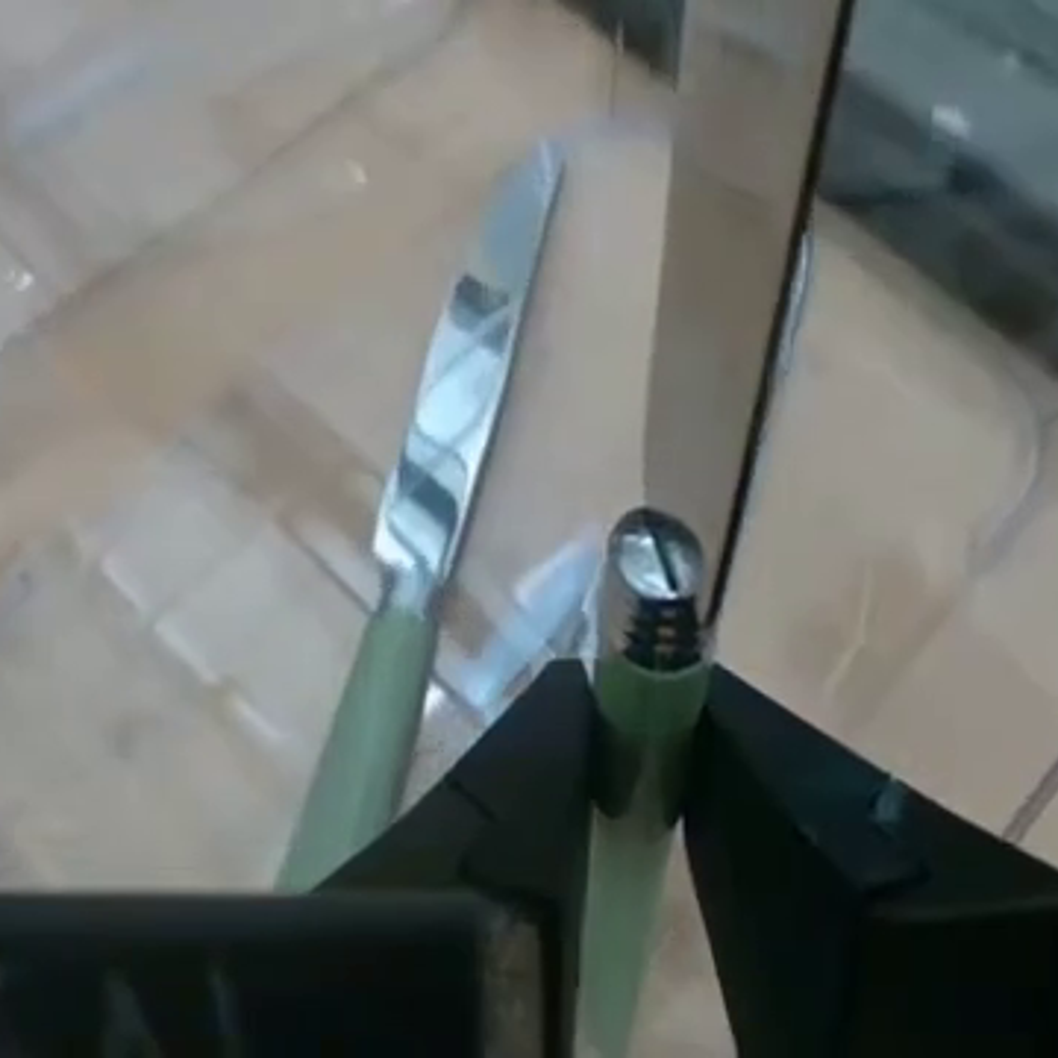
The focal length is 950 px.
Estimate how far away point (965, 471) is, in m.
0.20
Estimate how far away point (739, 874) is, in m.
0.08
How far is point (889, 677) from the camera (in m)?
0.18
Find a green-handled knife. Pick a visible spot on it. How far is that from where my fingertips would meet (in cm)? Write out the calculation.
Where the fingertips would meet: pixel (628, 693), depth ≈ 10.9 cm
Green-handled knife: pixel (424, 512), depth ≈ 19.5 cm
Ahead = object depth − fingertip depth = 19.5 − 10.9 = 8.6 cm
Right of the fingertips ≈ -3.3 cm
Down from the fingertips ≈ -2.2 cm
Total distance = √(ahead² + right² + down²) = √(8.6² + (-3.3)² + (-2.2)²) = 9.5 cm
